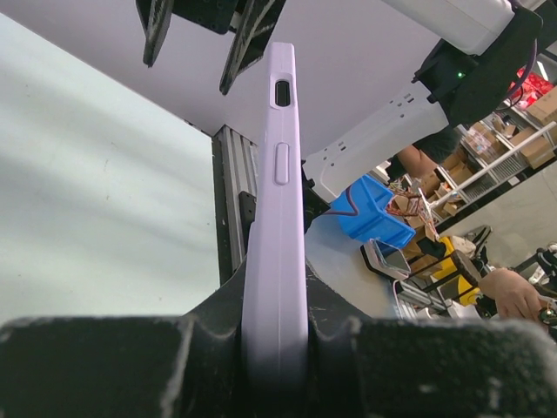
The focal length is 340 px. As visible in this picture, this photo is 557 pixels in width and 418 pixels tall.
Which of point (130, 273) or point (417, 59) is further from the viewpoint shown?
point (417, 59)

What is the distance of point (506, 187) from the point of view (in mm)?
3790

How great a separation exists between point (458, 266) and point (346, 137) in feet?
8.439

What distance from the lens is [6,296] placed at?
0.277m

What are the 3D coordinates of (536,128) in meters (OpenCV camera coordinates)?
(2.589, -0.843, 3.417)

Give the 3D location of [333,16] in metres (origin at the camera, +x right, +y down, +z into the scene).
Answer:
(0.099, -0.369, 0.641)

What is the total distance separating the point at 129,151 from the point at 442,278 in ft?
10.845

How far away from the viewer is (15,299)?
0.280m

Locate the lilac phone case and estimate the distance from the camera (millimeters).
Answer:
(273, 261), 74 millimeters

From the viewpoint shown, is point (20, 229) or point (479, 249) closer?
point (20, 229)

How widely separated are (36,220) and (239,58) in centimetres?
27.8

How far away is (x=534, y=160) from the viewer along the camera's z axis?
11.473 feet

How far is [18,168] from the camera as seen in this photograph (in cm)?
35.4

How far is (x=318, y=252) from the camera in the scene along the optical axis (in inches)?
28.29

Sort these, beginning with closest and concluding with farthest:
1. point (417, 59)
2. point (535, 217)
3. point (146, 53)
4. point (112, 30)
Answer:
1. point (146, 53)
2. point (112, 30)
3. point (417, 59)
4. point (535, 217)

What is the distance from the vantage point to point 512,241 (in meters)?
4.015

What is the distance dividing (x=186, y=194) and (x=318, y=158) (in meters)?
0.210

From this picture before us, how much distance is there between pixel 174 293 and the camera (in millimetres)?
398
